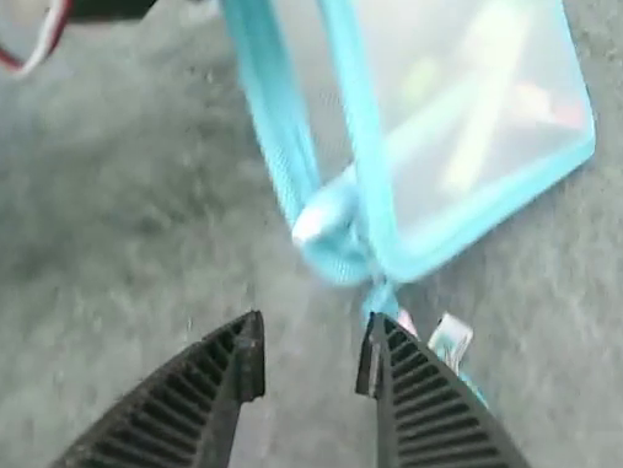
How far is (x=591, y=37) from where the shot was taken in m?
0.303

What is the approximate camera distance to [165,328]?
0.233 metres

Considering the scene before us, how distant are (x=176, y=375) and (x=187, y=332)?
0.440ft

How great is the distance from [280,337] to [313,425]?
41 mm

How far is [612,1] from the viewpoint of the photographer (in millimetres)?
309

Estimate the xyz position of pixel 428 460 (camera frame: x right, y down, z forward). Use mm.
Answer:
(18, 35, 86)

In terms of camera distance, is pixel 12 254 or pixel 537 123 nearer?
pixel 12 254

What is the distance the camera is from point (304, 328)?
24.7 centimetres

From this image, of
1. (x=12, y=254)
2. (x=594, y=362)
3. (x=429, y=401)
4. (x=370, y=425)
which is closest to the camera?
(x=429, y=401)

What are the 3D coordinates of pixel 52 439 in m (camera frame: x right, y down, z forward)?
(-0.102, 0.081, 0.218)

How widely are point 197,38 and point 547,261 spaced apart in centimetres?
20.1

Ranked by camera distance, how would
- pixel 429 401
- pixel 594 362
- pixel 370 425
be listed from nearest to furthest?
pixel 429 401
pixel 370 425
pixel 594 362

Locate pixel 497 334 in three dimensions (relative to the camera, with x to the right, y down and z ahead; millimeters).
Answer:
(90, 49, 269)

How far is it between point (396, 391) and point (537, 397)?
0.644 feet

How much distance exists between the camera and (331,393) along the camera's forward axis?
0.246m

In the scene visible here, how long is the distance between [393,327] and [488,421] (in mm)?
38

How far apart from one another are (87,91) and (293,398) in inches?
6.26

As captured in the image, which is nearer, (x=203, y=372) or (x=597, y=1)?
(x=203, y=372)

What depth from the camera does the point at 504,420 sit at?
26.4cm

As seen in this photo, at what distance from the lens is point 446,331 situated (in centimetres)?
26.3

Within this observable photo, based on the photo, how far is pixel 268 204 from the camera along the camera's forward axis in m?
0.250

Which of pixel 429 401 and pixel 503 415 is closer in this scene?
pixel 429 401

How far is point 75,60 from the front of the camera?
23.9 cm
